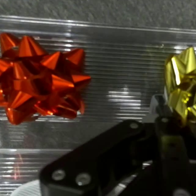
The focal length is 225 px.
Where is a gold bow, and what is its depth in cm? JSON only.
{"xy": [187, 86], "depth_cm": 13.4}
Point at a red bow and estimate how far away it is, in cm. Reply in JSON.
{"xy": [33, 82], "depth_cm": 13.8}
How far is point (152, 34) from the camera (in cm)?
16.4
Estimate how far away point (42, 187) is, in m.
0.078
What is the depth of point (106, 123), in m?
0.190
